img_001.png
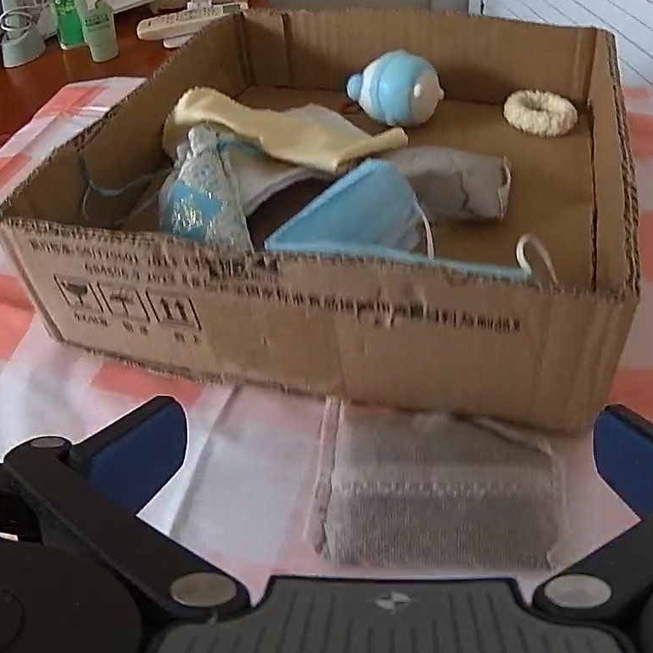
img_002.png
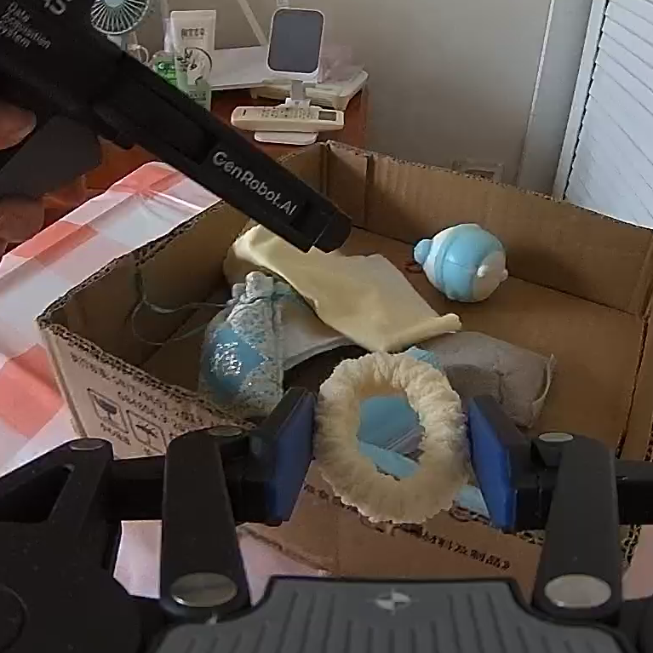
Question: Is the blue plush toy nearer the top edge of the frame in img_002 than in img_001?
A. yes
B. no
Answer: B

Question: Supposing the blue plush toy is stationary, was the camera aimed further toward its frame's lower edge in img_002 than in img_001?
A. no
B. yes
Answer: A

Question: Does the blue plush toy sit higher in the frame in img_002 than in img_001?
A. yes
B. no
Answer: B

